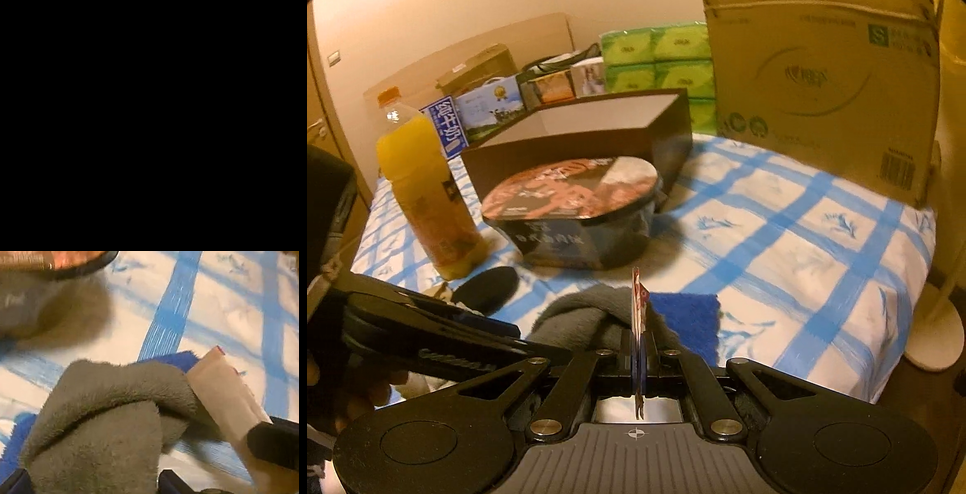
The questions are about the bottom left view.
At what distance from the camera does the packet at (234,415) appear?
Answer: Roughly 0.171 m
If I'm looking through this camera, how far away is pixel (23,479)?
Answer: Roughly 0.122 m
The grey fluffy cloth at (103,432) — depth?
Answer: Roughly 0.156 m
quick q: pixel (157,338) under 0.1 m from the cam?
Answer: No
